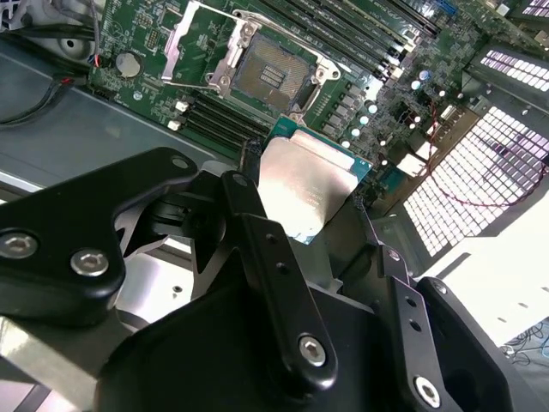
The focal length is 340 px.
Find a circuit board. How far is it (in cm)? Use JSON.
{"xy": [334, 64], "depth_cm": 29.0}
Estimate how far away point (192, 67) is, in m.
0.293
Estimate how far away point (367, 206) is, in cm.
36.5
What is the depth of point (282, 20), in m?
0.270
